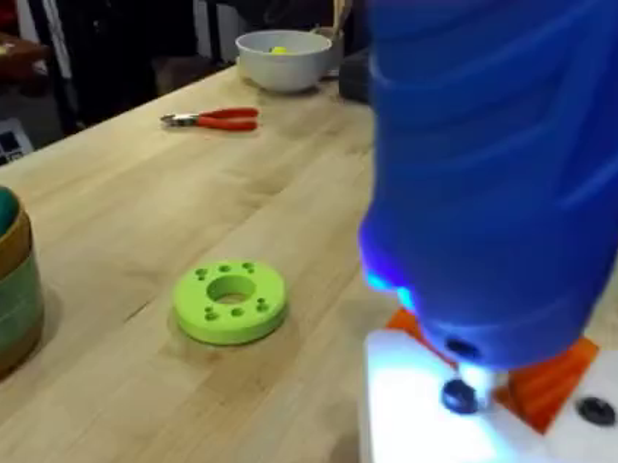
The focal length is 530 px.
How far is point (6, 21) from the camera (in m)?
2.018
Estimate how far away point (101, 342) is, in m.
0.398
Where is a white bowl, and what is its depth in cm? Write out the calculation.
Position in the image: (288, 73)
Edge pixels: (238, 62), (329, 62)
Apparent size = 329 - 238 = 91 px
Real size: about 14.2 cm
Distance = focal length * real size / apparent size = 530 * 14.2 / 91 = 82.7 cm
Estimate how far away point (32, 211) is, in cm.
54.9
